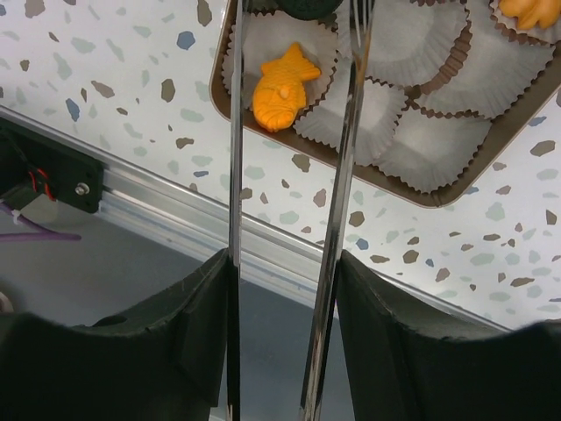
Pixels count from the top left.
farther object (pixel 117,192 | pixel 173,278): Pixel 173,278
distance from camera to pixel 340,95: 0.25 meters
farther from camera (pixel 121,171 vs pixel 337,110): Pixel 121,171
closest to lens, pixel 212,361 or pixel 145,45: Pixel 212,361
